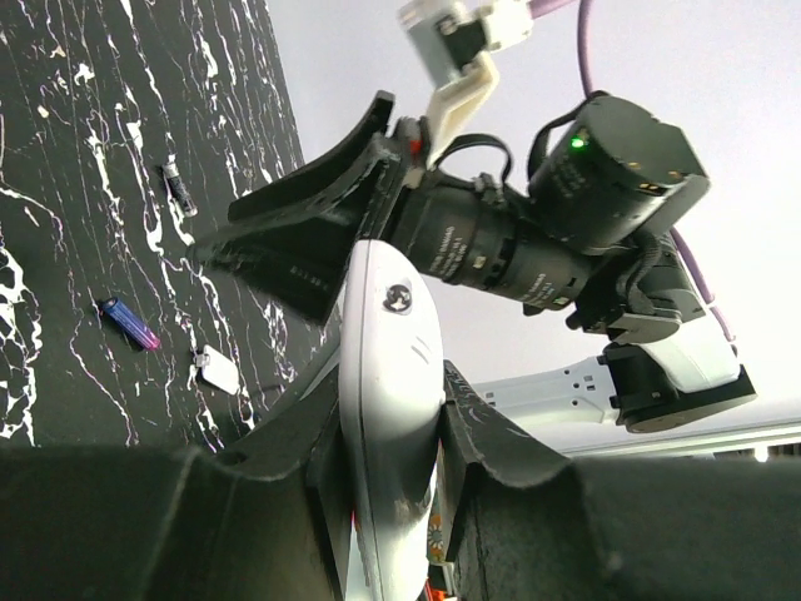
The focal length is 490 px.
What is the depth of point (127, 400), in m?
0.291
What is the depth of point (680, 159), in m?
0.217
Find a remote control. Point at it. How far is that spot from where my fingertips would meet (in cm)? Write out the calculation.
Where the fingertips would meet: at (396, 368), depth ≈ 14.9 cm
Remote control: at (389, 357), depth ≈ 8.7 cm
Ahead = object depth − fingertip depth = 8.7 − 14.9 = -6.2 cm
Right of the fingertips ≈ 0.0 cm
Down from the fingertips ≈ -1.0 cm
Total distance = √(ahead² + right² + down²) = √((-6.2)² + 0.0² + (-1.0)²) = 6.3 cm
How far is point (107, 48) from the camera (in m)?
0.331
